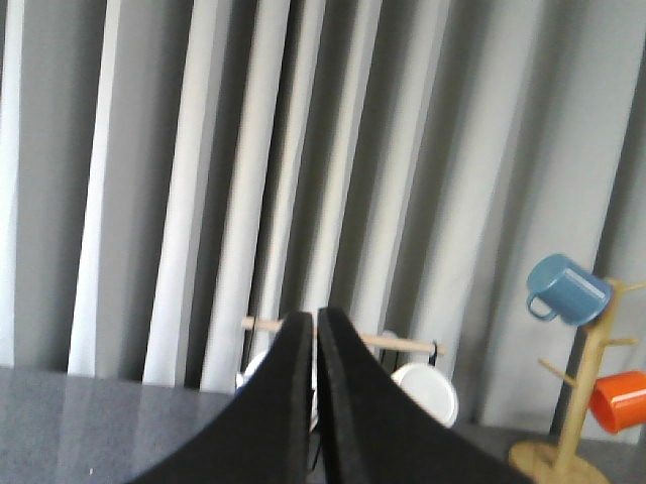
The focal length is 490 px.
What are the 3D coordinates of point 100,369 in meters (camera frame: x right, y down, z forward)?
(-0.317, 0.212, 0.708)

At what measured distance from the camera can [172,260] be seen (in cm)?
68.2

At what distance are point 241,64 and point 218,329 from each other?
36.9cm

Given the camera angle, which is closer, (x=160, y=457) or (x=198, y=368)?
(x=160, y=457)

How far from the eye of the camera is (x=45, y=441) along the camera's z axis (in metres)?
0.566

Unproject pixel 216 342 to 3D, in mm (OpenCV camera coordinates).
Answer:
(-154, 177, 716)

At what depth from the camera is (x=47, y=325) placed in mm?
717

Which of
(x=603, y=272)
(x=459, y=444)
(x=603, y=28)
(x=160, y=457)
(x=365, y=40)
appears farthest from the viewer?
(x=603, y=272)

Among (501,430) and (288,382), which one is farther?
(501,430)

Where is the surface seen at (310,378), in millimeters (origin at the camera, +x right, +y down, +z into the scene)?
(-2, 30, 92)

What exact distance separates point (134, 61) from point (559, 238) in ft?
2.098

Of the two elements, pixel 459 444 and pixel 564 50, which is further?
pixel 564 50

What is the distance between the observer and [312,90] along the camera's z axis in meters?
0.656

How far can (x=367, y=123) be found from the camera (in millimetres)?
681

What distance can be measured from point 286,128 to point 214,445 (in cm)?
61.0

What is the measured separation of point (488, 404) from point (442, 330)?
15.6 centimetres

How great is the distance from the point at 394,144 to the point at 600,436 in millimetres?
565

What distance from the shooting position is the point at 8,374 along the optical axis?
2.221 ft

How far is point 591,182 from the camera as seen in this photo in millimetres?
705

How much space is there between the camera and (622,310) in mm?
756

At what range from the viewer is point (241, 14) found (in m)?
0.633

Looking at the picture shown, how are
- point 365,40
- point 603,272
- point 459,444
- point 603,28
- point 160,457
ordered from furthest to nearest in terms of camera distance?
point 603,272, point 603,28, point 365,40, point 160,457, point 459,444

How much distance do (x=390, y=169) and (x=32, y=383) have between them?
0.563 m
